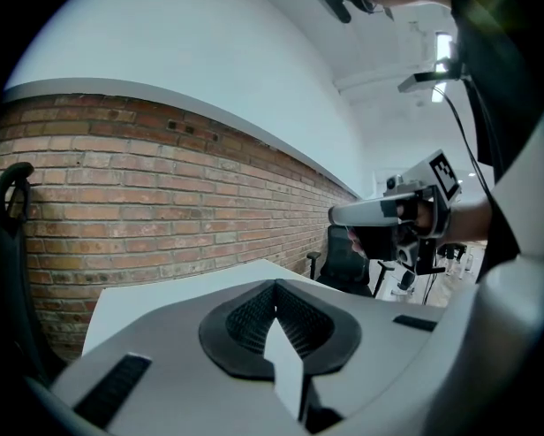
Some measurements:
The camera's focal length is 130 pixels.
Q1. What's the 3D distance the spot at (384, 293) to the spot at (288, 314)?
A1. 2281 millimeters

Q2. What's the 3D distance the spot at (311, 208) to the spot at (264, 210)?
A2. 554 millimeters

Q3. What's the 3D distance the spot at (264, 194) to the spot at (218, 102)?
A3. 497 millimeters

Q4. camera-to-spot at (384, 293) minus camera-to-spot at (311, 208)?
A4. 235 millimeters

Q5. Given the spot at (264, 194) and the spot at (218, 102), return the one farther from the camera.
A5. The spot at (264, 194)

Q6. Identify whichever of the spot at (288, 314) and the spot at (307, 180) lies farther from the camera.
A6. The spot at (307, 180)

